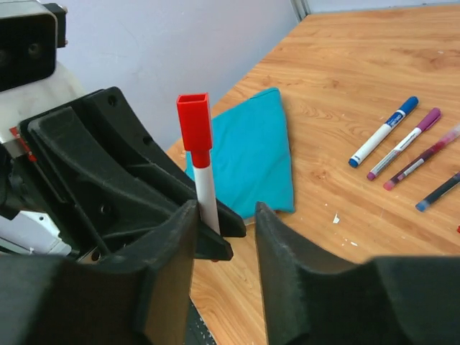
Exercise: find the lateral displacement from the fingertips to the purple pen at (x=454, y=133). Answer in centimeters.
Compared with the fingertips, the purple pen at (x=454, y=133) sits off to the side by 30.0 cm right.
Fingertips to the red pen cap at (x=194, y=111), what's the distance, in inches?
Measured from the fingertips, the red pen cap at (x=194, y=111) is 2.2 in away.
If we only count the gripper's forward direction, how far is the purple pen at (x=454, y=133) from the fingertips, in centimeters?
The forward distance from the fingertips along the approach axis to the purple pen at (x=454, y=133) is 18.7 cm.
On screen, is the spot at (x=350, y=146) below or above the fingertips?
The spot at (x=350, y=146) appears above the fingertips in the photo.
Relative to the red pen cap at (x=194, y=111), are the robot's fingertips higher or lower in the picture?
The robot's fingertips are lower in the picture.
